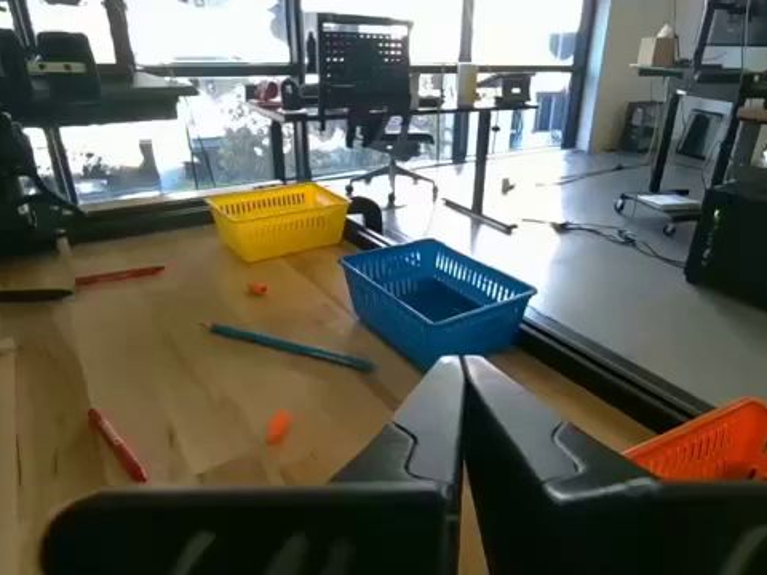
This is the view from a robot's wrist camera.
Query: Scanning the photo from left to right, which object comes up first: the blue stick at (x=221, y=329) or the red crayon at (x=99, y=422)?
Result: The red crayon
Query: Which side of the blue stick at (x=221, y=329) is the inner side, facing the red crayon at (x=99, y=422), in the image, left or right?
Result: Left
